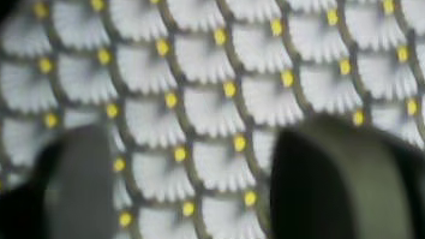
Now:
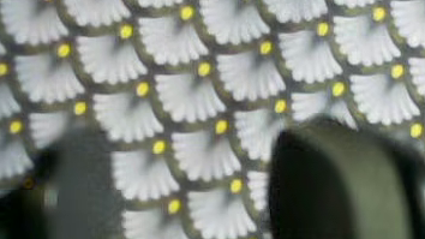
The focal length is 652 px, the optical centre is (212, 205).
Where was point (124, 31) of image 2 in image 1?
[228, 90]
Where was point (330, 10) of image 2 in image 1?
[420, 92]
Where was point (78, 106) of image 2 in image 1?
[179, 152]
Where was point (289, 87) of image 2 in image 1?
hidden
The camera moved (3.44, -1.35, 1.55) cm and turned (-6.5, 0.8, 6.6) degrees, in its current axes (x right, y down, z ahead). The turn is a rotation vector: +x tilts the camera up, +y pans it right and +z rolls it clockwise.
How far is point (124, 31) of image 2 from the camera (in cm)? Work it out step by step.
Match in image 1: (228, 90)
Lens distortion: small
Without the rotation = (228, 90) rotated by (6.5, -0.8, -6.6) degrees = (201, 11)
Shift in x = 201 − 124 = 77 px
Pixels from centre = 201 − 212 = -11 px
Depth = (focal length × move right − pixels from centre × move ahead) / shift = (652 × 3.44 − (-11) × 1.55) / 77 = (2242.88 − (-17.05)) / 77 = 2259.93 / 77 = 29.3 cm
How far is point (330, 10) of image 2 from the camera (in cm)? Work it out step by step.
Match in image 1: (420, 92)
Lens distortion: small
Without the rotation = (420, 92) rotated by (6.5, -0.8, -6.6) degrees = (397, -9)
Shift in x = 397 − 330 = 67 px
Pixels from centre = 397 − 212 = 185 px
Depth = (focal length × move right − pixels from centre × move ahead) / shift = (652 × 3.44 − 185 × 1.55) / 67 = (2242.88 − 286.75) / 67 = 1956.13 / 67 = 29.2 cm
